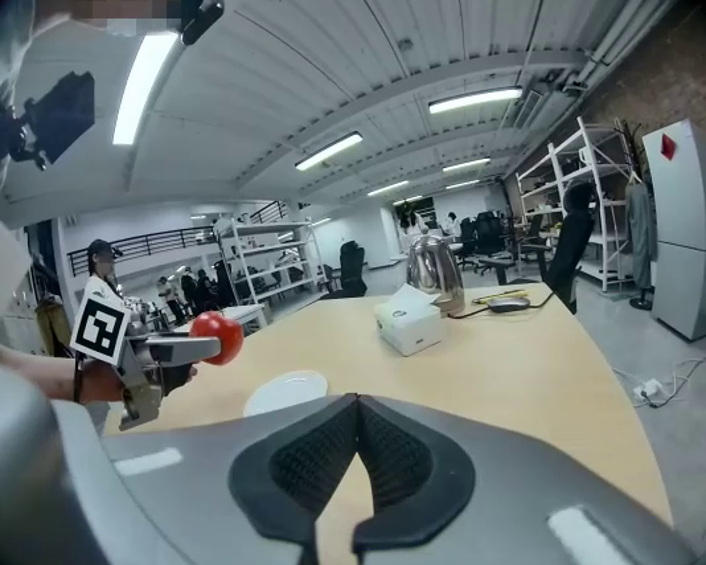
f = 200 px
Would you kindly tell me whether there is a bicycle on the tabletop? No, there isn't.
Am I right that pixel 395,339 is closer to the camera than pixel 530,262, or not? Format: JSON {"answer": true}
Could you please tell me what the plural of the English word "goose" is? Geese
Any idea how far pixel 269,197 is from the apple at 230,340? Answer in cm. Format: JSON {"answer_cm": 467}
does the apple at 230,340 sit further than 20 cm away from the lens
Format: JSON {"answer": true}
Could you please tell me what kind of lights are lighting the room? The room is lit by long, bright white strip lights on the ceiling.
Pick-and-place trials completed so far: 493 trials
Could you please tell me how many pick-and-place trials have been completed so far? 493 trials
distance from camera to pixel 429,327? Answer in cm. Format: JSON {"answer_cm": 36}
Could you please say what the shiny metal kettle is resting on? The kettle is resting on the light wooden table.
